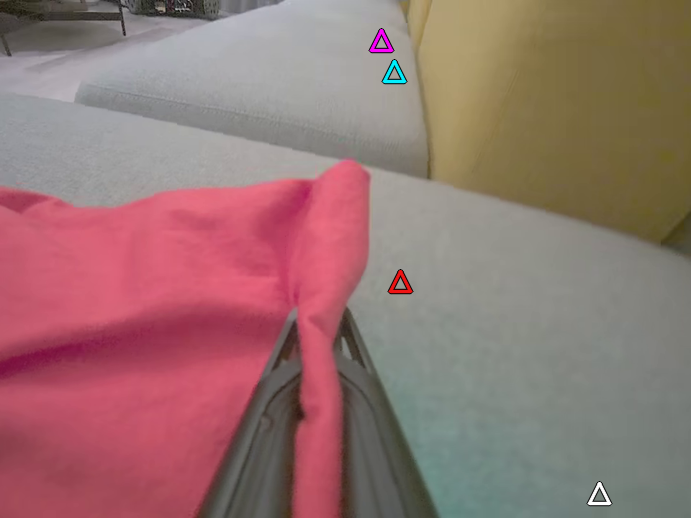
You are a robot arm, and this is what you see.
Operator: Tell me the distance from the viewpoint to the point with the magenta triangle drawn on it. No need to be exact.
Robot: Somewhere near 0.97m.
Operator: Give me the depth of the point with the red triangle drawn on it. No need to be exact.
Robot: The point with the red triangle drawn on it sits about 0.21m away.
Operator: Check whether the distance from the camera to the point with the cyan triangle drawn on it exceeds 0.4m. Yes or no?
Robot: yes
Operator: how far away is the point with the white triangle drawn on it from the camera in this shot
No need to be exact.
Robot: It's about 0.14m away.
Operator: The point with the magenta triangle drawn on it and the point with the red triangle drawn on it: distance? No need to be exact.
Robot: Just about 0.96m.
